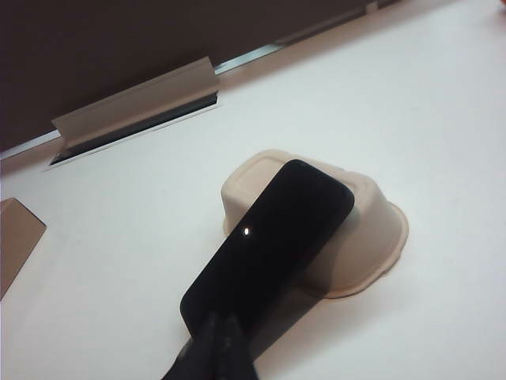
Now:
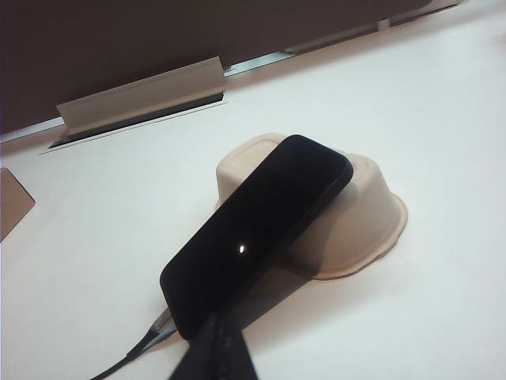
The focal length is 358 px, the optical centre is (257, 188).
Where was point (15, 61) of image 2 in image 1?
[5, 79]
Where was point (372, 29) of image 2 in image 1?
[361, 13]
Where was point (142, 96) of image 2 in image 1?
[136, 103]
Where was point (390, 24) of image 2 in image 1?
[379, 7]
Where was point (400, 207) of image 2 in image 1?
[401, 219]
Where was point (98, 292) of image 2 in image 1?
[122, 320]
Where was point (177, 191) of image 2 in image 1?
[184, 208]
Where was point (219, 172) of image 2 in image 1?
[224, 196]
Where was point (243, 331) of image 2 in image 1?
[263, 354]
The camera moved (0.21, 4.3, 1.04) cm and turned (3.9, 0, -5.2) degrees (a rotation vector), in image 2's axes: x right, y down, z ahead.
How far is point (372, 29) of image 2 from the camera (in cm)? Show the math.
Same point in image 1: (361, 13)
Lens distortion: small
Without the rotation = (361, 13) rotated by (-3.9, 0, 5.2) degrees = (372, 52)
Parallax in y = 52 - 29 = 23 px
Pixels from centre = 52 - 188 = -136 px
Depth = (focal length * move down - pixels from centre * move ahead) / parallax = (358 * 4.3 - (-136) * 1.04) / 23 = (1539.4 - (-141.44)) / 23 = 1680.84 / 23 = 73.1 cm
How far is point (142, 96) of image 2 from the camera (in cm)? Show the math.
Same point in image 1: (136, 103)
Lens distortion: small
Without the rotation = (136, 103) rotated by (-3.9, 0, 5.2) degrees = (145, 118)
Parallax in y = 118 - 96 = 22 px
Pixels from centre = 118 - 188 = -70 px
Depth = (focal length * move down - pixels from centre * move ahead) / parallax = (358 * 4.3 - (-70) * 1.04) / 22 = (1539.4 - (-72.8)) / 22 = 1612.2 / 22 = 73.3 cm
